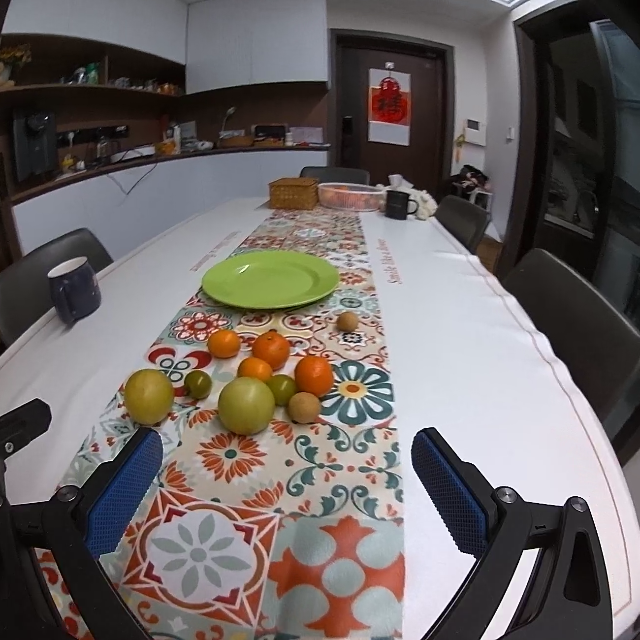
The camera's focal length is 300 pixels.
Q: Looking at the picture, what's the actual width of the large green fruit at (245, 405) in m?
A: about 0.047 metres
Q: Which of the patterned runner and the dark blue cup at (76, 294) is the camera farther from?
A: the dark blue cup
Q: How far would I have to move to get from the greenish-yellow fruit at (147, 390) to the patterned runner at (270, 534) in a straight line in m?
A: about 0.156 metres
